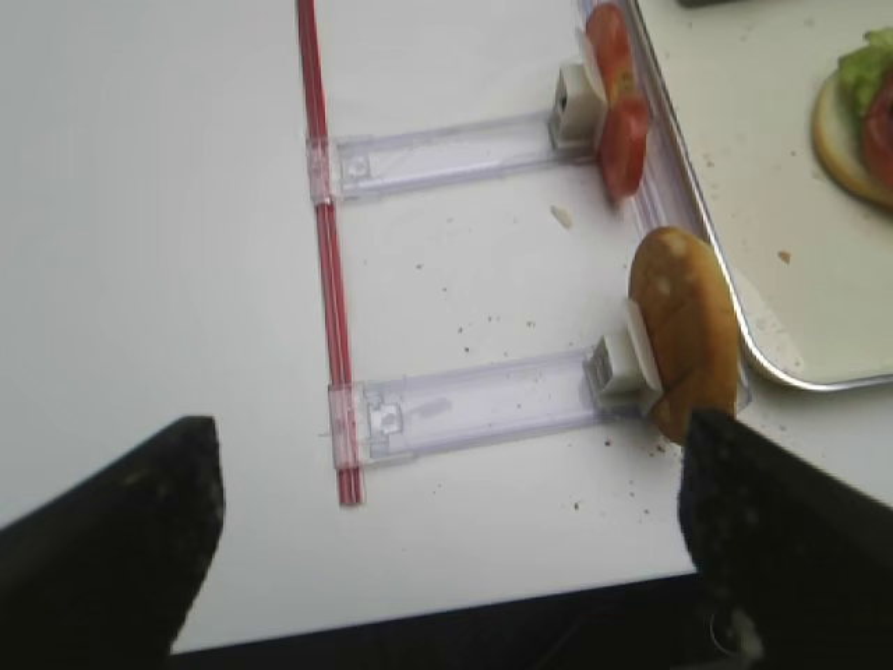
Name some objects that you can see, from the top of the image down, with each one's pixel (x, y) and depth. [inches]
red tomato slice: [606, 27]; 12.8 in
green lettuce: [863, 73]; 13.5 in
white plastic block: [579, 110]; 13.4 in
red tomato slice: [621, 150]; 12.5 in
clear plastic rail: [341, 169]; 14.7 in
metal tray: [805, 263]; 13.3 in
white plastic block: [623, 365]; 10.9 in
clear plastic rail: [399, 419]; 12.6 in
red rod: [350, 492]; 12.1 in

